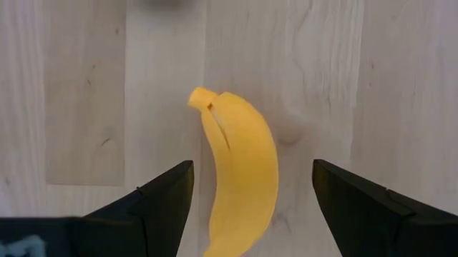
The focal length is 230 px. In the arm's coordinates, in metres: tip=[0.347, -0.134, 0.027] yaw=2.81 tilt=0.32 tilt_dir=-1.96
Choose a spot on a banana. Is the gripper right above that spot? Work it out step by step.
Banana: at (243, 175)
Spot straight below the gripper: (252, 168)
Offset right in the image ≈ -0.004 m
Offset up in the image ≈ -0.004 m
Image right, in the arm's axes = (cos(yaw), sin(yaw)) = (cos(2.81), sin(2.81)) = (-0.946, 0.326)
Image up, in the arm's axes = (-sin(yaw), cos(yaw)) = (-0.326, -0.946)
Move = offset right × image right + offset up × image up = -0.004 × (-0.946, 0.326) + (-0.004) × (-0.326, -0.946) = (0.005, 0.002) m
Goal = tip + move = (0.347, -0.134) + (0.005, 0.002) = (0.352, -0.132) m
Distance to move = √(0.005² + 0.002²) = 0.005 m
Lined up (within 0.02 m)? 0.005 < 0.02, so yes
